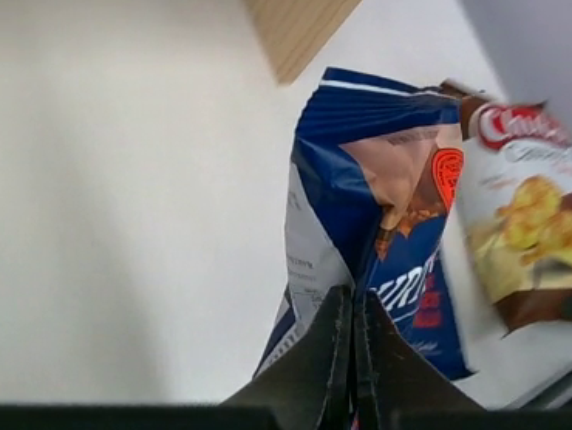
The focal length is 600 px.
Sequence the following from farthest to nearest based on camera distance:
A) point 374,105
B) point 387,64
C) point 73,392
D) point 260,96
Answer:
point 387,64, point 260,96, point 73,392, point 374,105

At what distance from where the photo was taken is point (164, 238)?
464 millimetres

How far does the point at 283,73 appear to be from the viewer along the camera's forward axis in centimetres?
57.0

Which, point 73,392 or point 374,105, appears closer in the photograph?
point 374,105

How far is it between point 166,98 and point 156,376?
0.226 meters

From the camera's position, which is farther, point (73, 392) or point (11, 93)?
point (11, 93)

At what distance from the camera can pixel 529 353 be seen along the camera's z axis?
0.588m

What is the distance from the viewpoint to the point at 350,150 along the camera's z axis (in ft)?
0.452

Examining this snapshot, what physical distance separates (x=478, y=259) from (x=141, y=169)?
1.091 ft

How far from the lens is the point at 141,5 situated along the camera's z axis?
0.541 metres

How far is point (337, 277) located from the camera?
145mm

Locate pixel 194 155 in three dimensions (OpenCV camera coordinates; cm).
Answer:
(-7.3, -4.8, 50.5)

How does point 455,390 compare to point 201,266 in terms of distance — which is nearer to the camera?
point 455,390

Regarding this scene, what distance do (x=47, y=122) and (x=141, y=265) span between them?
0.124 metres

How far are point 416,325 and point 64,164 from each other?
0.999 feet

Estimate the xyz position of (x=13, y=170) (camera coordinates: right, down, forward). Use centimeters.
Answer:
(-18.4, -3.0, 43.6)

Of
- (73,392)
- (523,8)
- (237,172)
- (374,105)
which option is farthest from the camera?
(523,8)

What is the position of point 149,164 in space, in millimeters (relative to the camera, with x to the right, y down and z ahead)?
(-104, -38, 484)

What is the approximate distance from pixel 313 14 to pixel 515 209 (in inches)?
10.53

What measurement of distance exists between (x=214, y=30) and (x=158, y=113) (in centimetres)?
11.3

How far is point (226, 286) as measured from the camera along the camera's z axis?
0.471 meters

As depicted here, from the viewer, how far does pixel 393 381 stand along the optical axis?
3.41 inches

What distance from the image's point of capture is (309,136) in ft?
0.453
